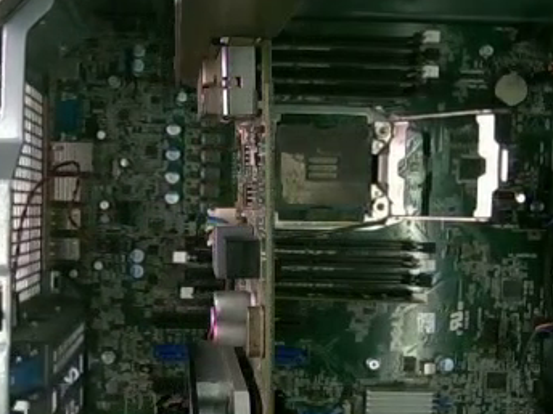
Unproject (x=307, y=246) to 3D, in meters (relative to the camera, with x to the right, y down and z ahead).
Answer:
(0.018, 0.025, 0.395)

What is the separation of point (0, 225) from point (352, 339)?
0.785ft

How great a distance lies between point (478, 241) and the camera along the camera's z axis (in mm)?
409

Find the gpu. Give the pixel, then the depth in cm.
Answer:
(245, 328), 14.1 cm

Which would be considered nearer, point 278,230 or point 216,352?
point 216,352

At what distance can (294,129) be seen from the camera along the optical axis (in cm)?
39.3

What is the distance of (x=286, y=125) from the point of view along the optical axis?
0.39 meters

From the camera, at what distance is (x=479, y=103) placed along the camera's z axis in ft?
1.34

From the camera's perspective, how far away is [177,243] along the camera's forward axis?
385 millimetres

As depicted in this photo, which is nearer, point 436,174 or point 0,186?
point 0,186

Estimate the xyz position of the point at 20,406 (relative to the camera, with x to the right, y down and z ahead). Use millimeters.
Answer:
(-115, 90, 268)

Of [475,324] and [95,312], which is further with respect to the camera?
[475,324]

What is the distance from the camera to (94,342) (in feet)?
1.25

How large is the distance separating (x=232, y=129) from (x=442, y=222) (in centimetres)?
14.2

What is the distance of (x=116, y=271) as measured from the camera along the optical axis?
0.38m

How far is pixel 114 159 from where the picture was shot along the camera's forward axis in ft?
1.25

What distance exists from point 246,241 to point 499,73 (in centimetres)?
32.0

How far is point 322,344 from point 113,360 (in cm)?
13.0
